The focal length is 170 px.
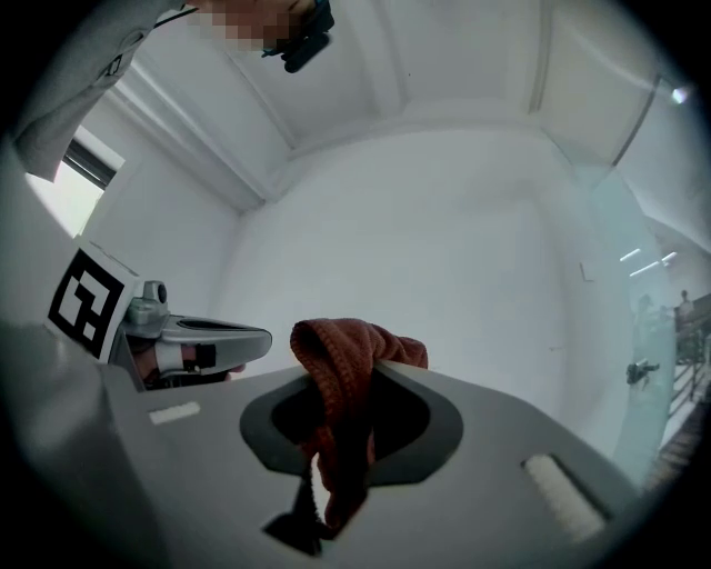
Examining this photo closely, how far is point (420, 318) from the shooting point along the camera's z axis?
592mm

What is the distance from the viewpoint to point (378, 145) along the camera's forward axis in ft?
3.263

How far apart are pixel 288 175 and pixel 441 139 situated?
121.7 centimetres

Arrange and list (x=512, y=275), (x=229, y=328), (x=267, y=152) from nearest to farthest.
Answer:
(x=229, y=328) < (x=512, y=275) < (x=267, y=152)

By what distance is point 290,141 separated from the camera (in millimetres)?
1564

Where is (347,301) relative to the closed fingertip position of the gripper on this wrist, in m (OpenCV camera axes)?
(-0.031, 0.041, 0.605)

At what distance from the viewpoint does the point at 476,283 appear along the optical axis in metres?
0.555

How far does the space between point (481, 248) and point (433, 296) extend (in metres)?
0.286

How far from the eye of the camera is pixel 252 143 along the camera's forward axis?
1.217m

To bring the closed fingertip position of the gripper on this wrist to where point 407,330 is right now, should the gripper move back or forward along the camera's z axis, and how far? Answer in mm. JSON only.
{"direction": "forward", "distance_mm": 488}

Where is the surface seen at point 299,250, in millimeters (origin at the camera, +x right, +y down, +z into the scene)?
(-316, -163, 902)

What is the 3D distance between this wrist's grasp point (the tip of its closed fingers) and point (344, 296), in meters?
0.618

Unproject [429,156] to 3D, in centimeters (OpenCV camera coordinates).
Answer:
(43.2, -72.9, 81.4)

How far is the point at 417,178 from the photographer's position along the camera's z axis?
79.2cm

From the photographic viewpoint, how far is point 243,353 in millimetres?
115

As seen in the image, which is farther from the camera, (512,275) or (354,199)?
(354,199)

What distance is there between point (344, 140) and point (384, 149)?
451 mm

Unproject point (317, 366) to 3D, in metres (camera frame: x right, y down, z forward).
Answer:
(-0.020, 0.045, 0.080)

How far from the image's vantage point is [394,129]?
3.313 feet

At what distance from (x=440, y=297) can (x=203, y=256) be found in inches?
62.55

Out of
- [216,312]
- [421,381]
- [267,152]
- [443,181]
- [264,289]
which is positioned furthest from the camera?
[267,152]

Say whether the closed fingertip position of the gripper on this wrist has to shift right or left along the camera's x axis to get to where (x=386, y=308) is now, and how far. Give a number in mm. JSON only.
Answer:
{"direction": "right", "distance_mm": 124}

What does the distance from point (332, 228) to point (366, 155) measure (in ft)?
2.044

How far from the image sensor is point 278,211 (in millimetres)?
1104

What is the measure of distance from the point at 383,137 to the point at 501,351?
56.93 inches

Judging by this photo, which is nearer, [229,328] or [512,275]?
[229,328]
